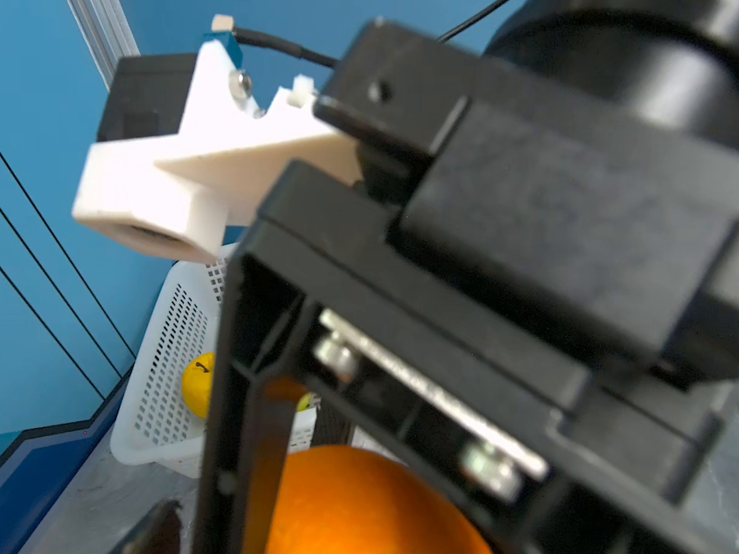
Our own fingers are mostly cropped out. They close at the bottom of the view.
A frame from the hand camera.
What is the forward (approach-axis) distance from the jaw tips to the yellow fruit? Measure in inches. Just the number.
12.6

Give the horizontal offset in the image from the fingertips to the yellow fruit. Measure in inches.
6.0 left

